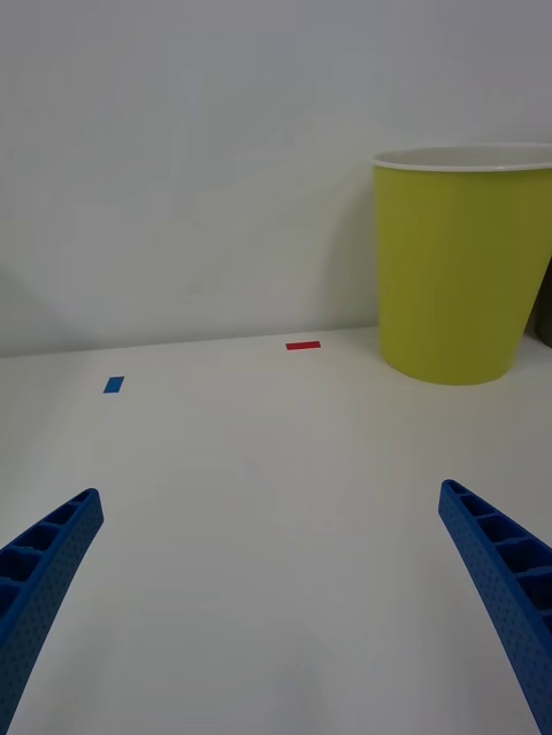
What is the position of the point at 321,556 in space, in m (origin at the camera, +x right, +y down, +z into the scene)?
(0.034, 0.134, 0.322)

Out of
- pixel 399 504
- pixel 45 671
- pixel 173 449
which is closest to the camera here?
pixel 45 671

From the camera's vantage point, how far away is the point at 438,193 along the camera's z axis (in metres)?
0.40

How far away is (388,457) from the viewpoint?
1.359ft

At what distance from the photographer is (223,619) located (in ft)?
0.93

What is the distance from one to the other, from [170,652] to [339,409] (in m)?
0.29

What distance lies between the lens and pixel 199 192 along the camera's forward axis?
558mm

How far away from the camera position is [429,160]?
1.787 ft

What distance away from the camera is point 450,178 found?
391mm

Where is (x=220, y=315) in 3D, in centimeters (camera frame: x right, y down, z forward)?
(-7.7, -7.8, 64.7)

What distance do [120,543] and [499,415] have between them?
1.237 ft

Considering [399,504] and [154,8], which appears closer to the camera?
[399,504]

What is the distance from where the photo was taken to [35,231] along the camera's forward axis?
1.862 ft

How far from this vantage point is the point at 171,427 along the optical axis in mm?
471

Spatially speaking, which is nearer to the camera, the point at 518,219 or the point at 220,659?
the point at 220,659

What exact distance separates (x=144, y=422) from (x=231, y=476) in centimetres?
13.5

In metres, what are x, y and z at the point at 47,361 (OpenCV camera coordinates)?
(-0.318, -0.012, 0.630)

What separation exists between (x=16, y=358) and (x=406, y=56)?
0.63 meters

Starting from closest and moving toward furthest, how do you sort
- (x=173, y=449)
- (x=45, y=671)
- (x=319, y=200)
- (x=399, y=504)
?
1. (x=45, y=671)
2. (x=399, y=504)
3. (x=173, y=449)
4. (x=319, y=200)

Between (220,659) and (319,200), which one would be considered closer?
(220,659)

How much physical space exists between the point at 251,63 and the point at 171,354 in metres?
0.36

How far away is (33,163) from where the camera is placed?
1.729 feet

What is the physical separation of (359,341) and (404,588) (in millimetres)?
380
